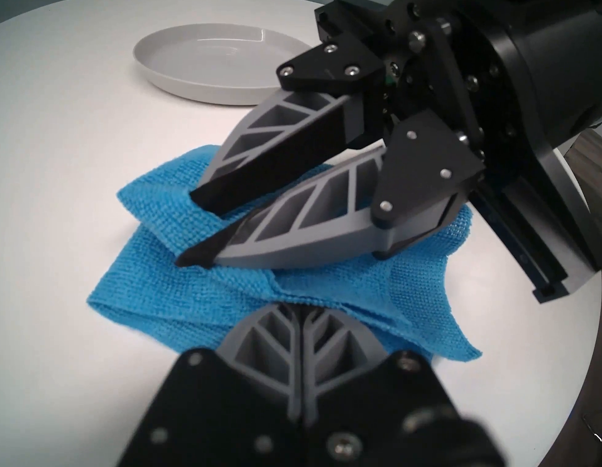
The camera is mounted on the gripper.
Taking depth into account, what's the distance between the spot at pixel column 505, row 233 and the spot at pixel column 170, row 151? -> 0.190 m.
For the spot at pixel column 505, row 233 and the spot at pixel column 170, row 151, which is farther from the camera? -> The spot at pixel column 170, row 151.
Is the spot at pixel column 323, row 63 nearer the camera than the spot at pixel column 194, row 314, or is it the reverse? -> The spot at pixel column 323, row 63.
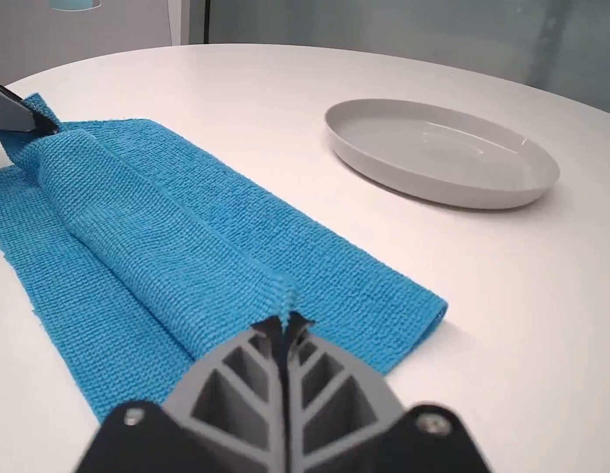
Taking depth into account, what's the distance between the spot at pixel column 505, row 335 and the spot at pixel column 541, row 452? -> 0.056 m.
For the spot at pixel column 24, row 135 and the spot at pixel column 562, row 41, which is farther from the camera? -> The spot at pixel column 562, row 41.
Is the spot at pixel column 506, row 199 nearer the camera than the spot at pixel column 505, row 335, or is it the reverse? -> The spot at pixel column 505, row 335.
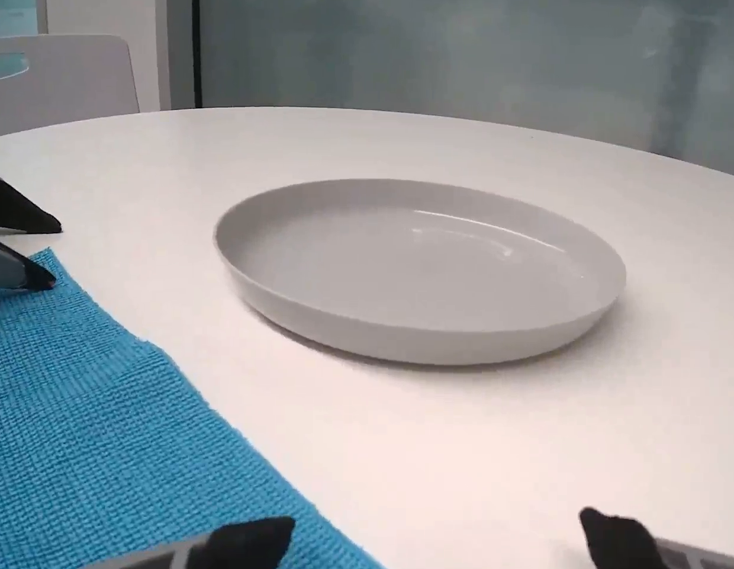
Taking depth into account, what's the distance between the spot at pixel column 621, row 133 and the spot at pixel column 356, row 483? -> 0.788 m.
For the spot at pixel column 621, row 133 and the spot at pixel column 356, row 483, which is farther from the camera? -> The spot at pixel column 621, row 133.
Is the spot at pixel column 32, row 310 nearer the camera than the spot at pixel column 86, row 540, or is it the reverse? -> The spot at pixel column 86, row 540.
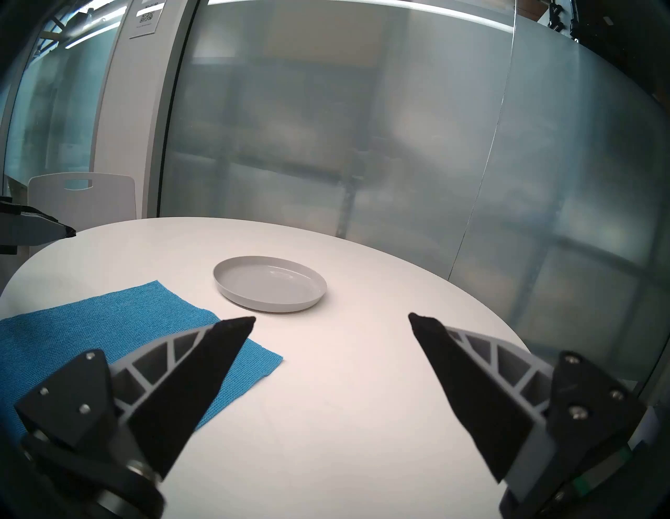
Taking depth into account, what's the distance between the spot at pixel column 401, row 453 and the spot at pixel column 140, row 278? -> 0.393 m.
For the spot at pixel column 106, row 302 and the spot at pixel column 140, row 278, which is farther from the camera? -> The spot at pixel column 140, row 278.
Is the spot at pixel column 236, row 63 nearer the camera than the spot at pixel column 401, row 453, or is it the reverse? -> The spot at pixel column 401, row 453.
